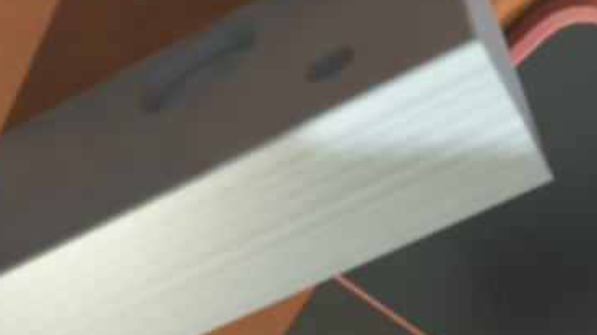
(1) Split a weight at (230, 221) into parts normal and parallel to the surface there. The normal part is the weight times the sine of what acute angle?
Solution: 90 degrees
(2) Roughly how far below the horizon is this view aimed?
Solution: 58 degrees
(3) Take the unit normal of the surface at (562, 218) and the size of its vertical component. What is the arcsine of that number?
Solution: 90 degrees
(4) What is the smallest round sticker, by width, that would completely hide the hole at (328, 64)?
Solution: 0.7 cm
